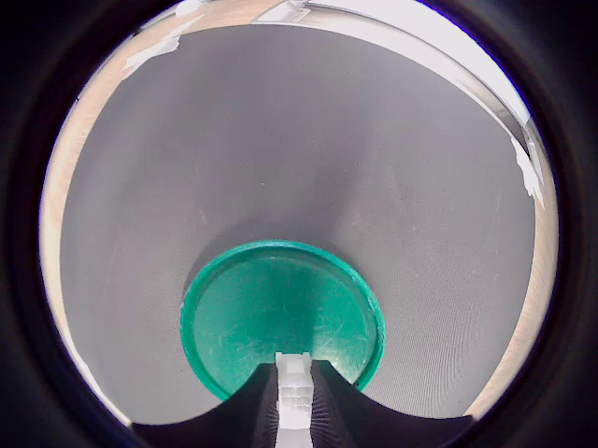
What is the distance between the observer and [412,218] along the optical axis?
106mm

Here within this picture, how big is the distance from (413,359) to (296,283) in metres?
0.070

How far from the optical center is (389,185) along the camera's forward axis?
0.351 feet

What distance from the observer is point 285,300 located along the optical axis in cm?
9.9

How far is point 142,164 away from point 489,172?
197mm

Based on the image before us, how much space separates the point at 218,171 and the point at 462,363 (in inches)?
6.59

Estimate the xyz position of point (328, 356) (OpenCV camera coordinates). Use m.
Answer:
(0.011, 0.052, 0.098)

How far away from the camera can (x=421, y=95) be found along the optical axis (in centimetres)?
11.3

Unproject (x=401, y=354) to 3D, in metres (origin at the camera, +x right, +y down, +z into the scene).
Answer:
(0.046, 0.057, 0.099)

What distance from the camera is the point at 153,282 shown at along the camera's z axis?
0.101 metres

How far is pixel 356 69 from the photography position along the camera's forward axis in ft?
0.374

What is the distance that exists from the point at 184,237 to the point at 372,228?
0.258 ft

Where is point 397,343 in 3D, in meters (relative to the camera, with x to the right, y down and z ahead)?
(0.043, 0.050, 0.100)

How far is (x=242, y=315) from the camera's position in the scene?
9.8 centimetres

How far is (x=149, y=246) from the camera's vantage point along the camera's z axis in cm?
10.3

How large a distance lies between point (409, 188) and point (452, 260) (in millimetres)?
41

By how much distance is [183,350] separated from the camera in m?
0.098

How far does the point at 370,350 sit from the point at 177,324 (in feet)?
0.283
